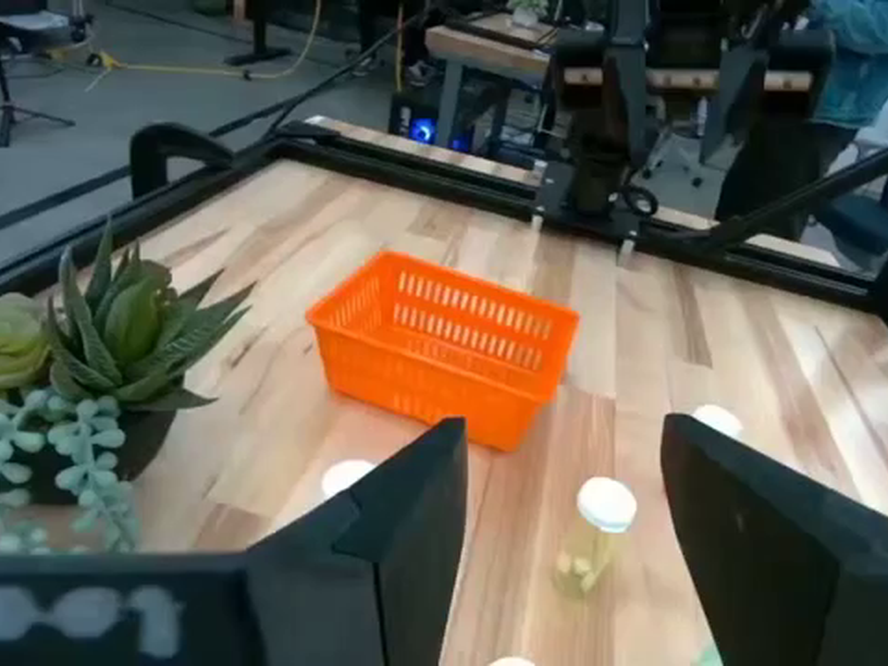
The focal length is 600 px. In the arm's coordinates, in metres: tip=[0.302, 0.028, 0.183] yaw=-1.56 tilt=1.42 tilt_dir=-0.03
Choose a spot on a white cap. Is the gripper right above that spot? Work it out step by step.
White cap: at (605, 496)
Spot straight below the gripper: below the picture
Error right in the picture ≈ 0.058 m
Error up in the picture ≈ 0.119 m
Picture right, in the arm's axes = (cos(yaw), sin(yaw)) = (cos(-1.56), sin(-1.56)) = (0.011, -1.000)
Picture up, in the arm's axes = (-sin(yaw), cos(yaw)) = (1.000, 0.011)
Move = error right * picture right + error up * picture up = 0.058 * (0.011, -1.000) + 0.119 * (1.000, 0.011) = (0.120, -0.057) m
Target = tip + move = (0.302, 0.028) + (0.120, -0.057) = (0.422, -0.029) m
Distance to move = sqrt(0.120^2 + (-0.057)^2) = 0.133 m
Lined up (within 0.02 m)? 0.133 >= 0.02, so no
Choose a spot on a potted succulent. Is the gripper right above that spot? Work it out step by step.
Potted succulent: at (54, 394)
Spot straight below the gripper: below the picture
Error right in the picture ≈ -0.180 m
Error up in the picture ≈ 0.115 m
Picture right, in the arm's axes = (cos(yaw), sin(yaw)) = (cos(-1.56), sin(-1.56)) = (0.011, -1.000)
Picture up, in the arm's axes = (-sin(yaw), cos(yaw)) = (1.000, 0.011)
Move = error right * picture right + error up * picture up = -0.180 * (0.011, -1.000) + 0.115 * (1.000, 0.011) = (0.113, 0.181) m
Target = tip + move = (0.302, 0.028) + (0.113, 0.181) = (0.415, 0.209) m
Distance to move = sqrt(0.113^2 + 0.181^2) = 0.213 m
Lined up (within 0.02 m)? 0.213 >= 0.02, so no
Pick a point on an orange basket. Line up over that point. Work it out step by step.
Orange basket: at (444, 345)
Spot straight below the gripper: below the picture
Error right in the picture ≈ -0.029 m
Error up in the picture ≈ 0.301 m
Picture right, in the arm's axes = (cos(yaw), sin(yaw)) = (cos(-1.56), sin(-1.56)) = (0.011, -1.000)
Picture up, in the arm's axes = (-sin(yaw), cos(yaw)) = (1.000, 0.011)
Move = error right * picture right + error up * picture up = -0.029 * (0.011, -1.000) + 0.301 * (1.000, 0.011) = (0.301, 0.032) m
Target = tip + move = (0.302, 0.028) + (0.301, 0.032) = (0.603, 0.060) m
Distance to move = sqrt(0.301^2 + 0.032^2) = 0.303 m
Lined up already (within 0.02 m)? 0.303 >= 0.02, so no
